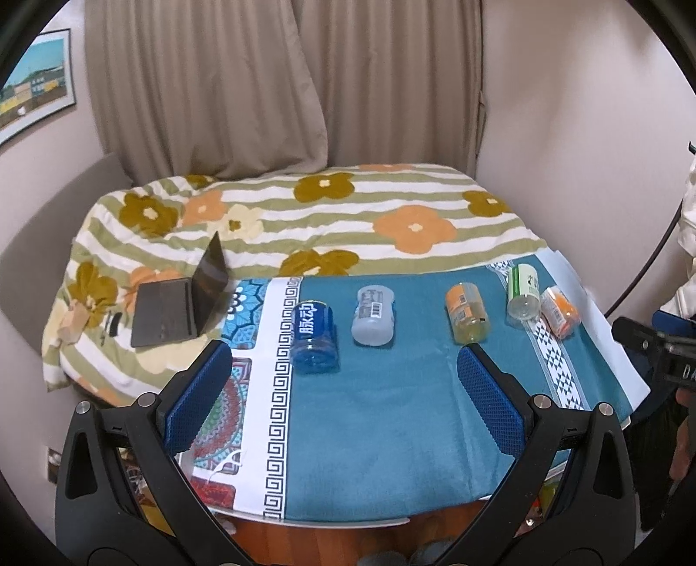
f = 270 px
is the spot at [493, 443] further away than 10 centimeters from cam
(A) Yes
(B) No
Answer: A
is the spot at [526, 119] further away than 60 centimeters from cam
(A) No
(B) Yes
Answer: B
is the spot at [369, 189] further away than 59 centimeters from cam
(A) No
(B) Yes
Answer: B
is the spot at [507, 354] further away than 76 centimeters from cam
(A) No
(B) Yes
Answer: A
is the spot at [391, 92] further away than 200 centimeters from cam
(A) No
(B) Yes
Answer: A
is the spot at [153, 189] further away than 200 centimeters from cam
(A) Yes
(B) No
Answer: B
